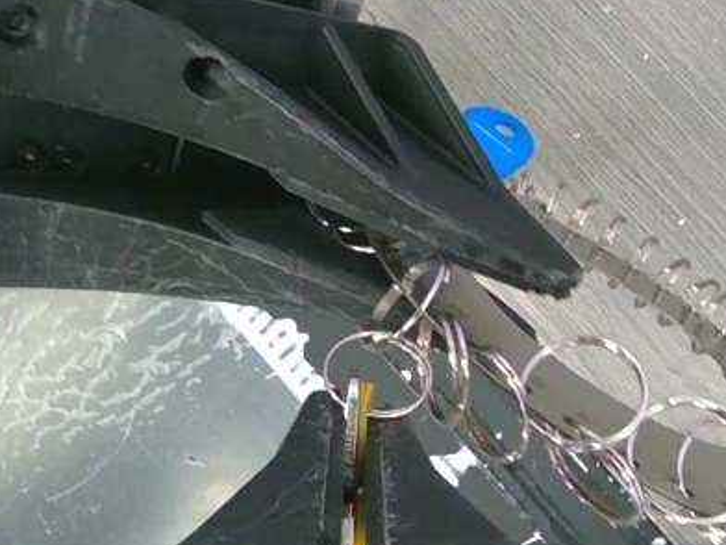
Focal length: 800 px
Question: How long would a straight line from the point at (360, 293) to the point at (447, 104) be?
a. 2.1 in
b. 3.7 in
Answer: a

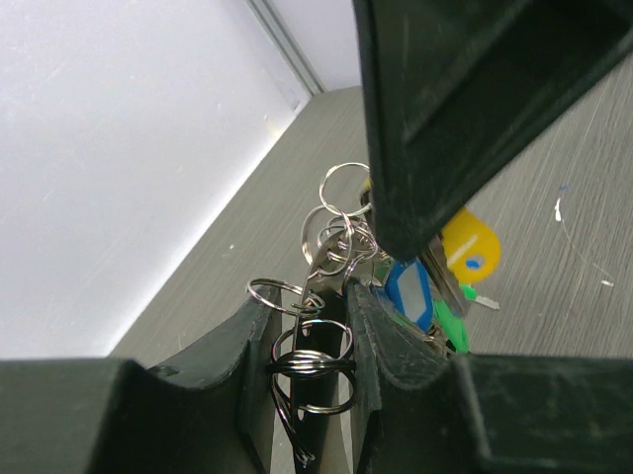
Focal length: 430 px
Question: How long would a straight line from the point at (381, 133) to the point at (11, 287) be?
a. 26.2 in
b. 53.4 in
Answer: a

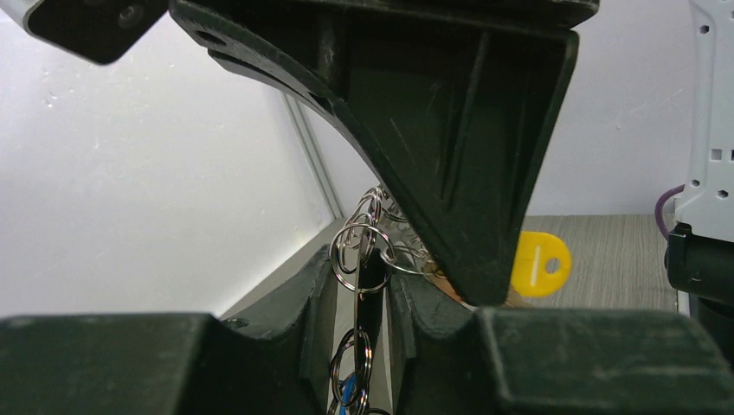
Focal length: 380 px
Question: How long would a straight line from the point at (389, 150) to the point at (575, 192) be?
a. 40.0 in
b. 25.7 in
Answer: b

